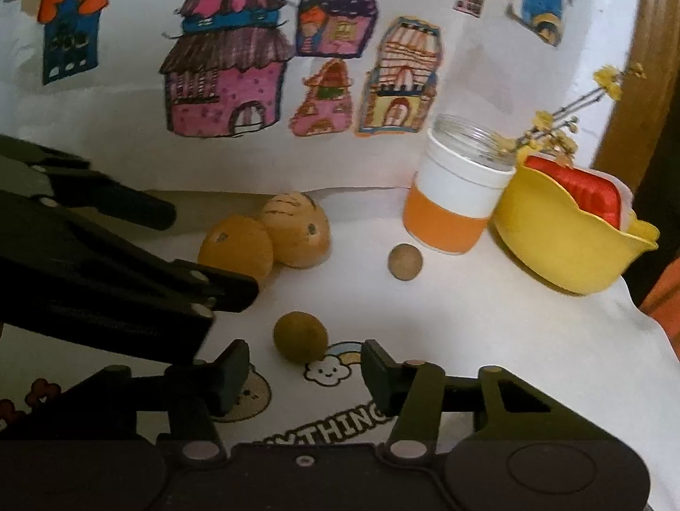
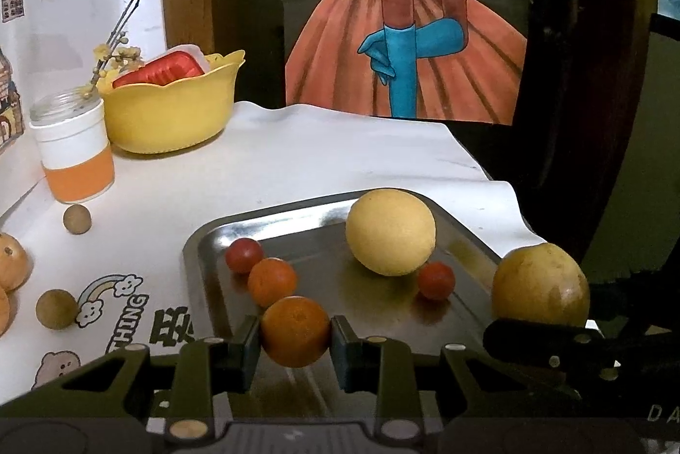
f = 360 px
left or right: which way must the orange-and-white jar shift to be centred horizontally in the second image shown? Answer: right
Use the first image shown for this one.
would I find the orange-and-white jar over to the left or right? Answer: right
